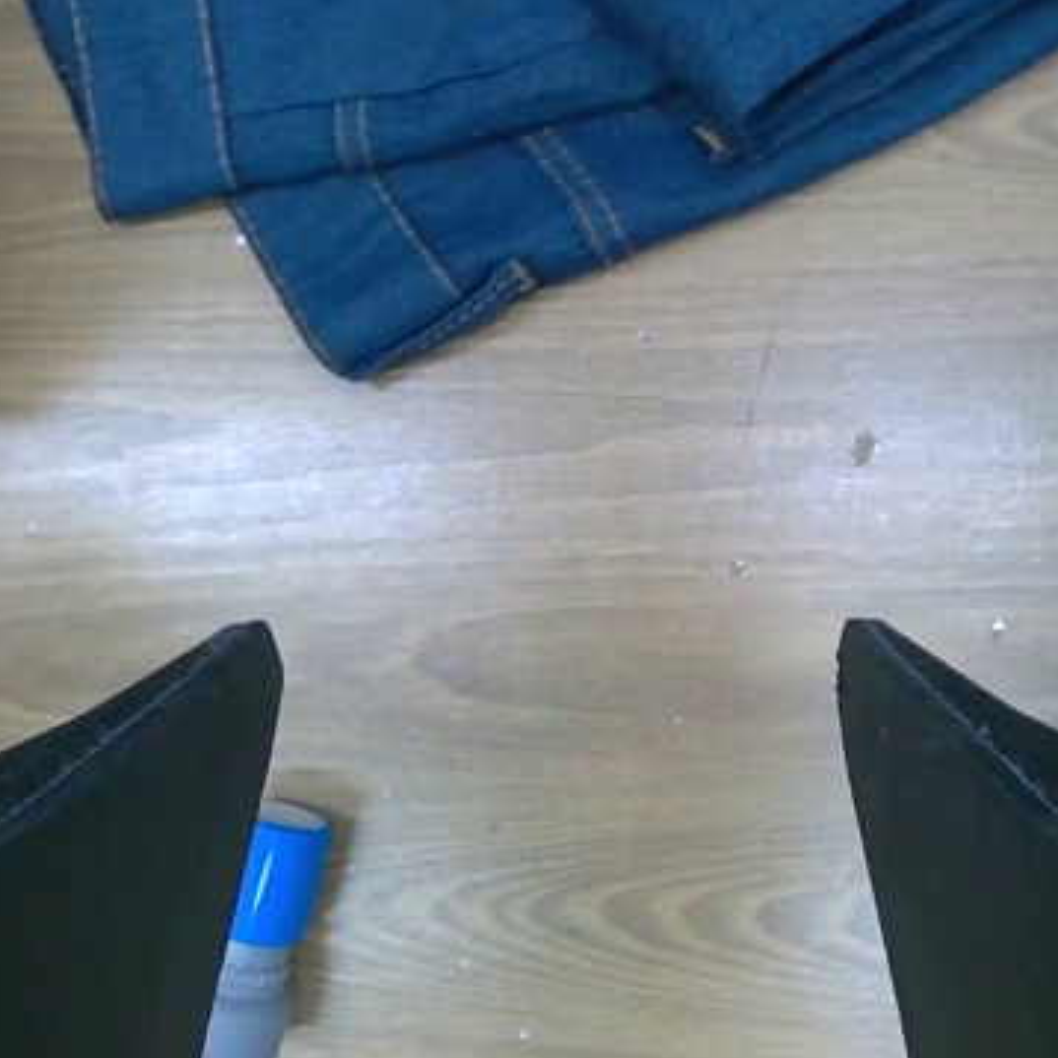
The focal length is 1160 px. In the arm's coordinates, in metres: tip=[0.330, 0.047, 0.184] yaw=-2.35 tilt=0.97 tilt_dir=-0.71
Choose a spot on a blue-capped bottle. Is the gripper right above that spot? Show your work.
Blue-capped bottle: at (285, 867)
Where the gripper would land: (641, 624)
Gap right in the image: about -0.092 m
Gap up in the image: about -0.061 m
Image right, in the arm's axes = (cos(yaw), sin(yaw)) = (cos(-2.35), sin(-2.35)) = (-0.703, -0.711)
Image up, in the arm's axes = (-sin(yaw), cos(yaw)) = (0.711, -0.703)
Move = gap right * image right + gap up * image up = -0.092 * (-0.703, -0.711) + (-0.061) * (0.711, -0.703) = (0.021, 0.108) m
Goal = tip + move = (0.330, 0.047) + (0.021, 0.108) = (0.351, 0.155) m
Distance to move = sqrt(0.021^2 + 0.108^2) = 0.110 m
Lined up (within 0.02 m)? 0.110 >= 0.02, so no
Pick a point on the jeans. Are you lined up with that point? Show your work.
Jeans: at (477, 39)
Where the gripper would land: (641, 624)
Gap right in the image: about -0.041 m
Gap up in the image: about 0.159 m
Image right, in the arm's axes = (cos(yaw), sin(yaw)) = (cos(-2.35), sin(-2.35)) = (-0.703, -0.711)
Image up, in the arm's axes = (-sin(yaw), cos(yaw)) = (0.711, -0.703)
Move = gap right * image right + gap up * image up = -0.041 * (-0.703, -0.711) + 0.159 * (0.711, -0.703) = (0.142, -0.083) m
Goal = tip + move = (0.330, 0.047) + (0.142, -0.083) = (0.472, -0.036) m
Distance to move = sqrt(0.142^2 + (-0.083)^2) = 0.164 m
Lined up (within 0.02 m)? 0.164 >= 0.02, so no
